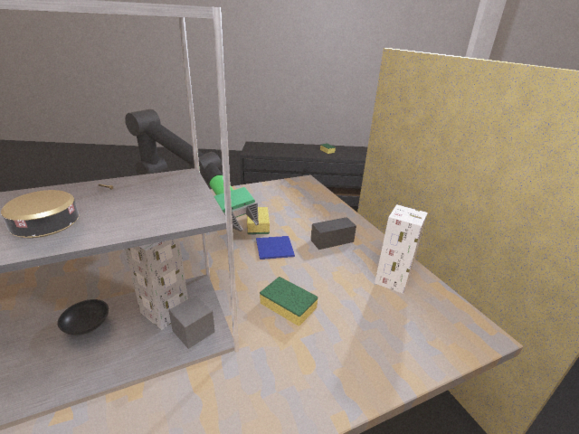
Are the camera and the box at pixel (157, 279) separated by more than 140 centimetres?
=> no
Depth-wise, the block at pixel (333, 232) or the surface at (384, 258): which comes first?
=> the surface at (384, 258)
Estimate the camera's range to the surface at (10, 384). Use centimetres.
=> 56.3 centimetres
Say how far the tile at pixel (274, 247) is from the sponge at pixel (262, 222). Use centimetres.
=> 9.1 centimetres
